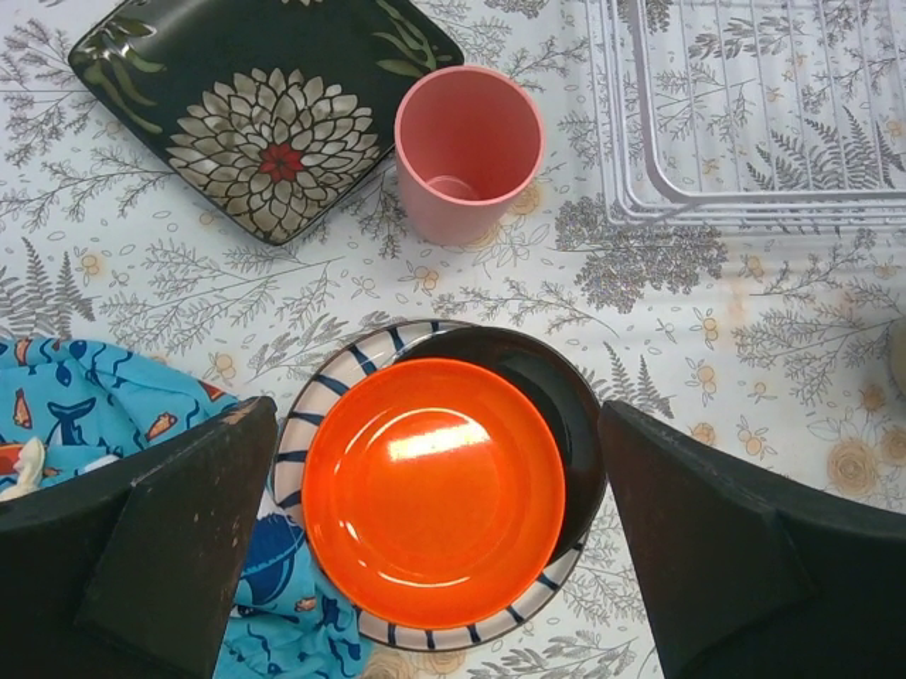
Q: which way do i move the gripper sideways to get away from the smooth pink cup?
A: left
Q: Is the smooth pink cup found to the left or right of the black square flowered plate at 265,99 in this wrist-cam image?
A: right
